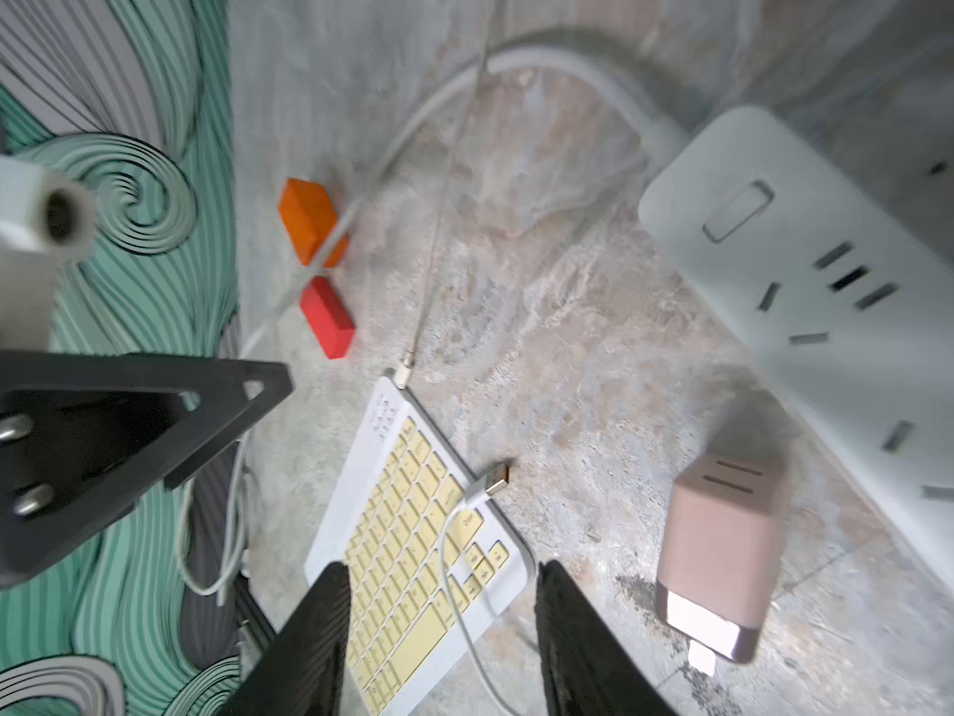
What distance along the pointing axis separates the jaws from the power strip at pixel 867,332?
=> 2.5 centimetres
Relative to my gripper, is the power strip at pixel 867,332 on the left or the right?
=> right
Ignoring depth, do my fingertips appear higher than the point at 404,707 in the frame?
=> yes
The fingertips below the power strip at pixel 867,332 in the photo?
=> yes
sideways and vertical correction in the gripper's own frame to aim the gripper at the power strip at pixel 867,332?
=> right by 10.2 centimetres / up by 5.0 centimetres
